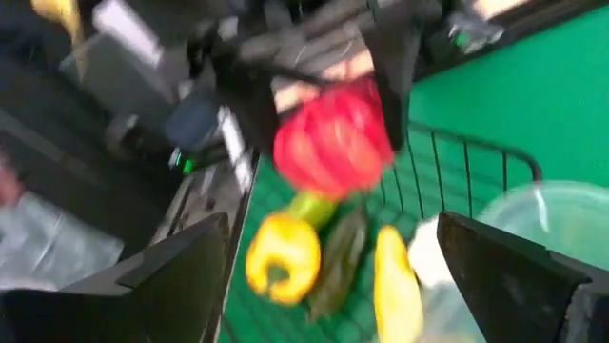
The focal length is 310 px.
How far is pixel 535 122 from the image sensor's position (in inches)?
13.78

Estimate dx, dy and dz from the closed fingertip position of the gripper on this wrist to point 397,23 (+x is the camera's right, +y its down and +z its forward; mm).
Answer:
(27, -83, 23)

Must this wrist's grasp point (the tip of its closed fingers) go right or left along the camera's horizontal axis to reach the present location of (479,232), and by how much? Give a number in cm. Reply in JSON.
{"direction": "right", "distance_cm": 3.7}

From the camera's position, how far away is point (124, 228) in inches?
86.16

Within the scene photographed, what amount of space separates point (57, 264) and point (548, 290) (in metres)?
2.464

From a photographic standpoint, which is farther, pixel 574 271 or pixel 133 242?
pixel 133 242

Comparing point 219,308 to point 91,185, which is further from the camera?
point 91,185

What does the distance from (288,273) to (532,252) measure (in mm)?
270

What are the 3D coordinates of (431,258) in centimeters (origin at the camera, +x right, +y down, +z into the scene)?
(10.7, 7.4, 26.9)

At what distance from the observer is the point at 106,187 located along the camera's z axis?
2.127m

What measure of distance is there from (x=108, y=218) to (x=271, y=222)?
2236 mm

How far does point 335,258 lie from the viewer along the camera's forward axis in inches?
13.26

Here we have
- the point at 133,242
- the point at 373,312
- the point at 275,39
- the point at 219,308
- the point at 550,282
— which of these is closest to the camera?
the point at 550,282

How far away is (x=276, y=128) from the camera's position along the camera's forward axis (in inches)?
8.56

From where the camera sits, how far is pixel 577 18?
1.373 ft

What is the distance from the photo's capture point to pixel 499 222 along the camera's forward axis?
0.163 m

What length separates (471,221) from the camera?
0.096 metres

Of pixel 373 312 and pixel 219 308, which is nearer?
pixel 373 312

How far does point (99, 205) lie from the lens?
2084mm

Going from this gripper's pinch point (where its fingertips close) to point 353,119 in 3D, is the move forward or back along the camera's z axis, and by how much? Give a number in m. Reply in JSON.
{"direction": "forward", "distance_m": 0.059}

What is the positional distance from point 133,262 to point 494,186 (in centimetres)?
34.9

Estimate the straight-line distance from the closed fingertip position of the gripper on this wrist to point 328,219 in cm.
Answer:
29.1

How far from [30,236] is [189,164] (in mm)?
1724

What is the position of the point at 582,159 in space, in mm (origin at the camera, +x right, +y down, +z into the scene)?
(266, -13, 298)

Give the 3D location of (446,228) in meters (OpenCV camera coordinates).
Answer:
(0.046, 0.018, 0.102)

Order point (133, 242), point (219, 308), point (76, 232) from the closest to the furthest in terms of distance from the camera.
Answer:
point (219, 308), point (76, 232), point (133, 242)

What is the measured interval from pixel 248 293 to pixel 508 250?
38.1cm
